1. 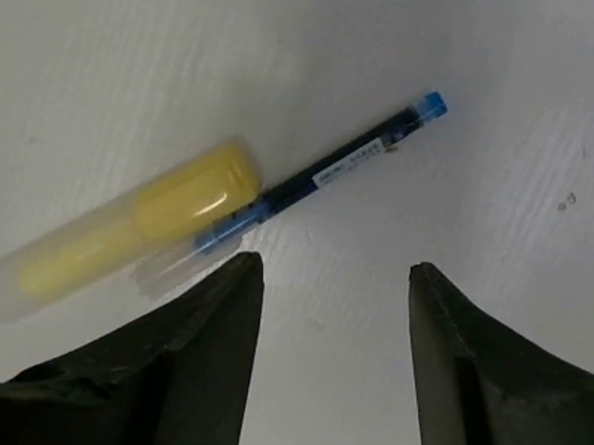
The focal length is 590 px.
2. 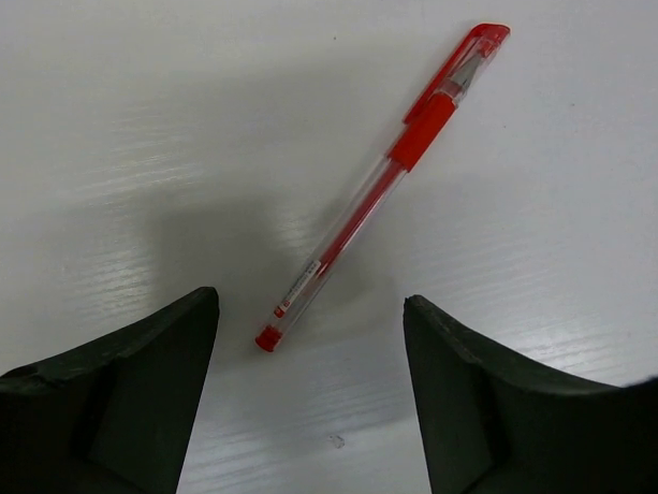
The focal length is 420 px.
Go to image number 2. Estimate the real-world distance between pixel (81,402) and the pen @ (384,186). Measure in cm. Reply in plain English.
As the crow flies, pixel (81,402) to the pen @ (384,186) is 12.2 centimeters.

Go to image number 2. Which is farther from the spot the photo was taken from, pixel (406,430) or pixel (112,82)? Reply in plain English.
Out of pixel (406,430) and pixel (112,82), the one further from the camera is pixel (406,430).

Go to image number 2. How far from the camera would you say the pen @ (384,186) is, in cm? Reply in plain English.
The pen @ (384,186) sits 16.2 centimeters from the camera.

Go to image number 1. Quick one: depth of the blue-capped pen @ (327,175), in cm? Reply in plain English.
The camera is separated from the blue-capped pen @ (327,175) by 22.6 centimeters.

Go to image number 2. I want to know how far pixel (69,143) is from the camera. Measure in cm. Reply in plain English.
Measured from the camera, pixel (69,143) is 14.0 centimeters away.

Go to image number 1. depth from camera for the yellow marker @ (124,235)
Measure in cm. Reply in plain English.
The yellow marker @ (124,235) lies at roughly 23.2 centimeters from the camera.

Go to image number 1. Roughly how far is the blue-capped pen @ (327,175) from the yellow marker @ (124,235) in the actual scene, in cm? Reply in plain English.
distance from the blue-capped pen @ (327,175) to the yellow marker @ (124,235) is roughly 8.1 centimeters

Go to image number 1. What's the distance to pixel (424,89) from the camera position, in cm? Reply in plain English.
Pixel (424,89) has a depth from the camera of 22.2 centimeters.

